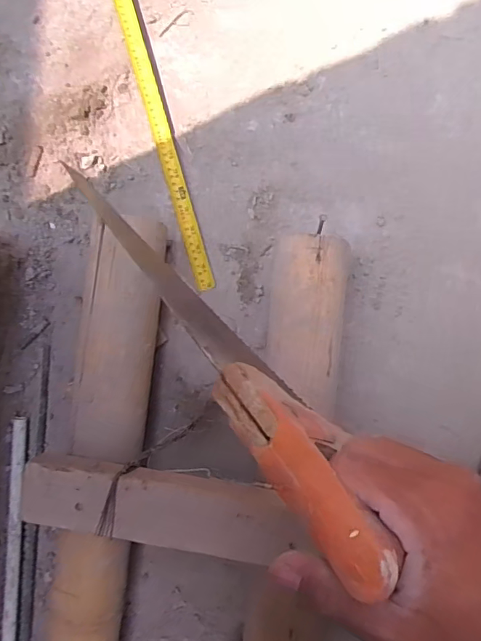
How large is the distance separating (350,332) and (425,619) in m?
0.412

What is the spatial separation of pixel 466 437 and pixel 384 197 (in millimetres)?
301

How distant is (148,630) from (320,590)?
1.742 feet

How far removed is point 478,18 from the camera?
1.891ft

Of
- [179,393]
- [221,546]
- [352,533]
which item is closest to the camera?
[352,533]

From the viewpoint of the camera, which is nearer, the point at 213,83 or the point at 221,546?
the point at 221,546

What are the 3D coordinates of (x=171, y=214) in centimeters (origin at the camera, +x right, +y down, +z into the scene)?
(-9.0, -13.8, 63.0)

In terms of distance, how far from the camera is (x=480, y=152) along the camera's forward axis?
0.572 m

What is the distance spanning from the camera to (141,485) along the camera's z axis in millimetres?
491

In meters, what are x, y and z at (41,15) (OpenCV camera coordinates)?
(-0.277, -0.425, 0.678)

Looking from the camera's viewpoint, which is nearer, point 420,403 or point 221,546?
point 221,546

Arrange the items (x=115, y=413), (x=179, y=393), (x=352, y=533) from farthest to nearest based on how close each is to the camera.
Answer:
(x=179, y=393) > (x=115, y=413) > (x=352, y=533)

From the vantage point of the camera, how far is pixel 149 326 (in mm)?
580

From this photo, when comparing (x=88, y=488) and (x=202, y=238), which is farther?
(x=202, y=238)

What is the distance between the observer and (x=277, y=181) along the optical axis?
0.609 m

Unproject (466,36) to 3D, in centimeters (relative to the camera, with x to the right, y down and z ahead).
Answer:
(26.9, -33.8, 57.9)

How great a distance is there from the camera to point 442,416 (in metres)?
0.576

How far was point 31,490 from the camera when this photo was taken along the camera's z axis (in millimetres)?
495

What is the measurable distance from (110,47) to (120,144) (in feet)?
0.447

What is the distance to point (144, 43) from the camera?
634 millimetres

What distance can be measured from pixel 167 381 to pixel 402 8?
0.540 m

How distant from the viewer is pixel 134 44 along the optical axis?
62.7cm
